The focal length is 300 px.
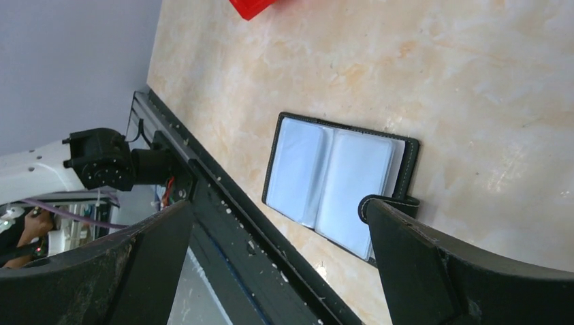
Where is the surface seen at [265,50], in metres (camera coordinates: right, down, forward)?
(-0.026, -0.134, 0.351)

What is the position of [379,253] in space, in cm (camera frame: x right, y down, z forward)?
(4.1, 4.0, 13.0)

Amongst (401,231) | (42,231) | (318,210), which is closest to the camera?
(401,231)

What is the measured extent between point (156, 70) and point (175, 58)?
0.102 metres

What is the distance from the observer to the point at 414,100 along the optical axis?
217 mm

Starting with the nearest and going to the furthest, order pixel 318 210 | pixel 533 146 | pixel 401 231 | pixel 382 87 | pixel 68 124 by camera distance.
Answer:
pixel 401 231
pixel 533 146
pixel 382 87
pixel 318 210
pixel 68 124

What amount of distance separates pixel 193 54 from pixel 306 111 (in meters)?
0.298

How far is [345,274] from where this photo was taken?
0.841 feet

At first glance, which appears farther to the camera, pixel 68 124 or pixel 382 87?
pixel 68 124

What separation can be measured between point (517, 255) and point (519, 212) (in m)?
0.025

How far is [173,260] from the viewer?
121 millimetres

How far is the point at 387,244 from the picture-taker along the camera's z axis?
12.1 centimetres

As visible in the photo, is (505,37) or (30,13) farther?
(30,13)

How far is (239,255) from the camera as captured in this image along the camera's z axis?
374mm

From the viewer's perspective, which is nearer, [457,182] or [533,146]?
[533,146]

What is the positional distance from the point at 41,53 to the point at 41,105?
0.358ft

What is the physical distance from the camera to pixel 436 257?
8.2 cm

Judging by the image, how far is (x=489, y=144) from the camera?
0.594ft

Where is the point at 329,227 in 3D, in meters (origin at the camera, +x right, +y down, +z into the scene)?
(0.037, 0.057, 0.261)

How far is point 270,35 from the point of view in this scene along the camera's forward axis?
345 mm

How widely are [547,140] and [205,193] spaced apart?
1.287ft

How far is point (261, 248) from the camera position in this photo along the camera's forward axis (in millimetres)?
344

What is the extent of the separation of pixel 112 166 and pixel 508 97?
469 millimetres
